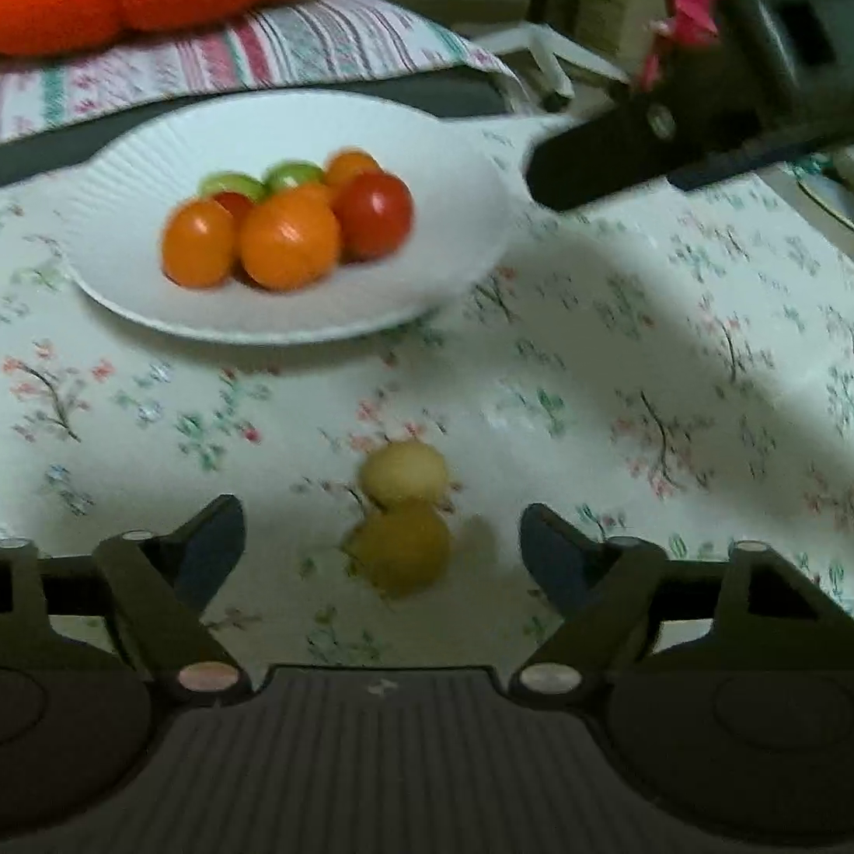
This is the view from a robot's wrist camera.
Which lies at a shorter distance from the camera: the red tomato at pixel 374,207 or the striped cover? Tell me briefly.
It looks like the red tomato is nearer.
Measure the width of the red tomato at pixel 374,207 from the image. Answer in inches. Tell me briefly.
It measures about 1.3 inches.
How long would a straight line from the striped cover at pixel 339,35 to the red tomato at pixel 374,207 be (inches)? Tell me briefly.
10.1 inches
